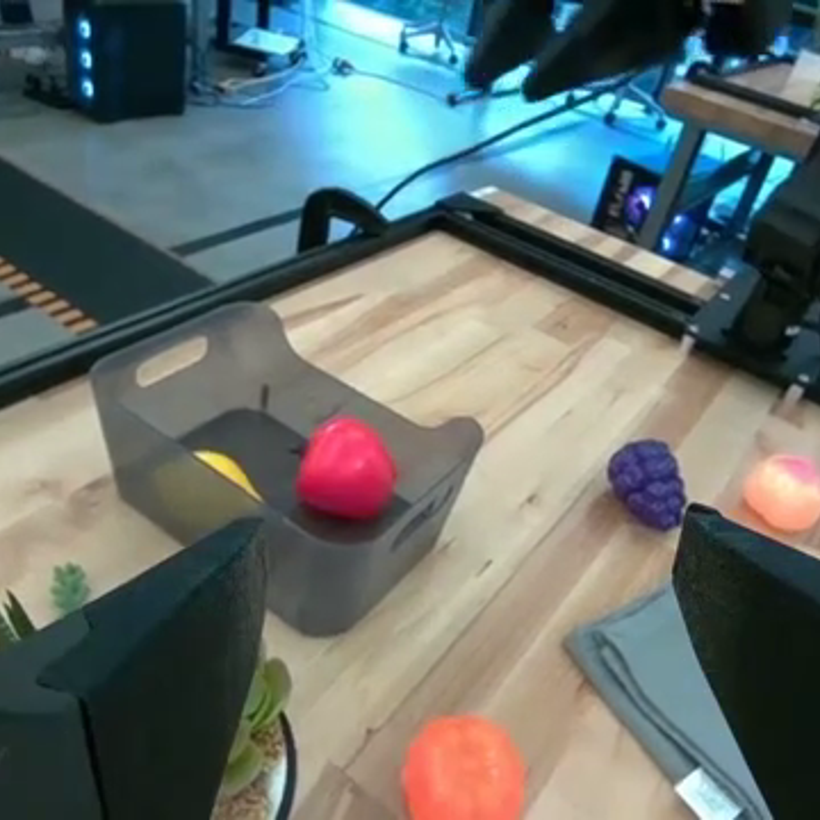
Need depth of the red toy fruit at x=349, y=468 from the camera. No need to be exact.
43 centimetres
Would the gripper have to move left or right to meet the red toy fruit at x=349, y=468?
Left
